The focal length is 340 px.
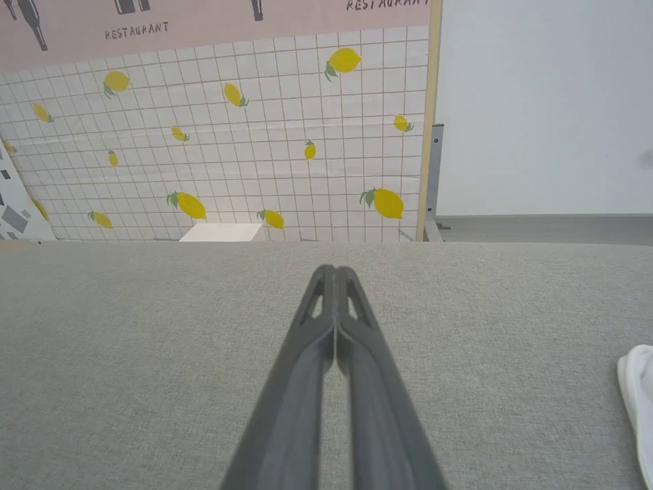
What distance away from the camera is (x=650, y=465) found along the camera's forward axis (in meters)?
0.18

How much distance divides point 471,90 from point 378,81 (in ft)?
0.94

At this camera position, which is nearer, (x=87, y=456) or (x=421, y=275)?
(x=87, y=456)

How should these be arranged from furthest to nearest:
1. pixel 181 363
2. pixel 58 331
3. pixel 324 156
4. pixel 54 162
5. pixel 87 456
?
pixel 54 162 > pixel 324 156 > pixel 58 331 > pixel 181 363 > pixel 87 456

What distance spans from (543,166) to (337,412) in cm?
95.6

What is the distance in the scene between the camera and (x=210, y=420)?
0.22 meters

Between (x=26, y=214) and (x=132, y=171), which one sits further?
(x=26, y=214)

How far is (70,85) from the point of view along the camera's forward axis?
818 millimetres

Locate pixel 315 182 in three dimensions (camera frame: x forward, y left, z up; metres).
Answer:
(0.857, 0.028, 0.160)

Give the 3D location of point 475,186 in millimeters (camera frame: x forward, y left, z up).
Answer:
(965, -430, 167)

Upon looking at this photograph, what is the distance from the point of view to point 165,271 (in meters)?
0.39

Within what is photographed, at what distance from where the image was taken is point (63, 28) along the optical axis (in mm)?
750

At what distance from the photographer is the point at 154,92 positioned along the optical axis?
799 mm

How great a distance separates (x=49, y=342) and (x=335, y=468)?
284 millimetres

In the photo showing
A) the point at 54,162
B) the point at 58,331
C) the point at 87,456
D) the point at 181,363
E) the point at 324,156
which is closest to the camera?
the point at 87,456

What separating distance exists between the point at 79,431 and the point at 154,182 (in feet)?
2.74

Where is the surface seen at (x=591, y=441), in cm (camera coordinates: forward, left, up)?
(20.0, -16.2, -12.0)

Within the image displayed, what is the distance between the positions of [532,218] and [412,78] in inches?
22.85

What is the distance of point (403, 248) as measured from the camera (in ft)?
1.33

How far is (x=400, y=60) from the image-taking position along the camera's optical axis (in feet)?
2.27

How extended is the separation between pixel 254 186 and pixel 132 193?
0.38 metres

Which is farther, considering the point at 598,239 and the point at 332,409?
the point at 598,239

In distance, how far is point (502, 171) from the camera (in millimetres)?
931
